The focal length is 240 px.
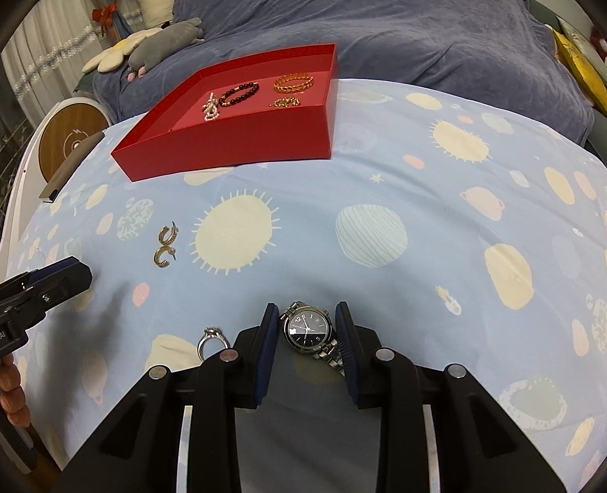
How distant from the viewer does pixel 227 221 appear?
17.1 cm

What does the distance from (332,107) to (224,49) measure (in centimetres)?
80.3

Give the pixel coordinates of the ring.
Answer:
[212, 341]

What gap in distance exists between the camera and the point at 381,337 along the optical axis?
115mm

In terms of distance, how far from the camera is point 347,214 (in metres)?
0.16

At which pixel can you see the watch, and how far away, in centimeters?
(309, 331), 11.3 centimeters

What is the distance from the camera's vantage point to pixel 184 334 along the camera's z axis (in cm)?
13.0

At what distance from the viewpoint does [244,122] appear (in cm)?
16.2

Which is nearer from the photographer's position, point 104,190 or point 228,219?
point 228,219

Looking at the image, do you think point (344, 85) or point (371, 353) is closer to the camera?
point (371, 353)

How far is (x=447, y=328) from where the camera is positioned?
0.11m

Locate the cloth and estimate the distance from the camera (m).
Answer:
(424,211), 0.150 m

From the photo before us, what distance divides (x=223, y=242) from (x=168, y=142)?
0.12 meters

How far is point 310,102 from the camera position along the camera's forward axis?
24.9 cm

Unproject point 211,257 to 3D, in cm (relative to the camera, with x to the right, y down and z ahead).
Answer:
(-6.3, 0.7, 15.7)

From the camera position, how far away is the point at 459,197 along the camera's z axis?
15.3 centimetres

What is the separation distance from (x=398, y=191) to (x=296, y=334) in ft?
0.39

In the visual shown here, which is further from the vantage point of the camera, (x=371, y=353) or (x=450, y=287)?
(x=450, y=287)

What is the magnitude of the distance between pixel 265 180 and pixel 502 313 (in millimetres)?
193

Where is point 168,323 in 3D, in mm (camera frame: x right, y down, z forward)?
(-88, 50, 135)
